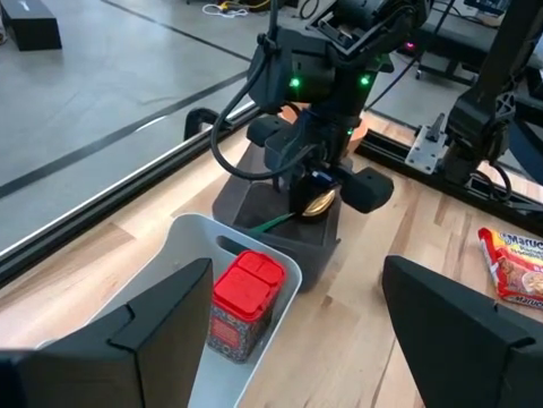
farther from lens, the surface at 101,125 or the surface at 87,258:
surface at 101,125
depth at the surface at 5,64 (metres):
2.50
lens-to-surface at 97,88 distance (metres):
2.49
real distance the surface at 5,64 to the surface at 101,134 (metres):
1.10
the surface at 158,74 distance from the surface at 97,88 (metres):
0.51
